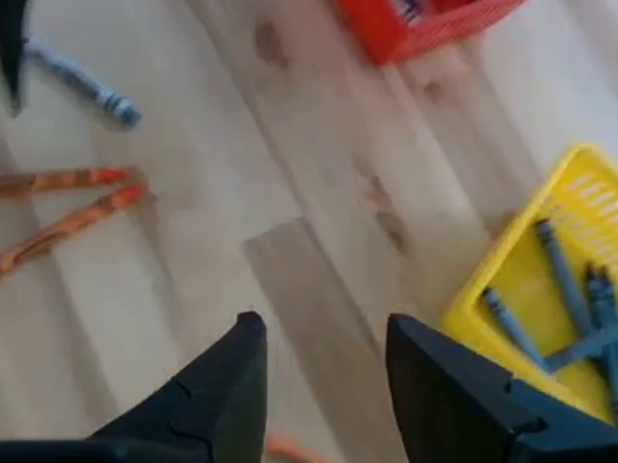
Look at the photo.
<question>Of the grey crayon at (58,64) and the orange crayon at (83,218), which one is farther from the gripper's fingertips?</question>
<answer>The grey crayon</answer>
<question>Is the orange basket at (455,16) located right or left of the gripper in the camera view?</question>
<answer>Right</answer>
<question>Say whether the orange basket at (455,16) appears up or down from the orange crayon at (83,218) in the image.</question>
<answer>Up</answer>
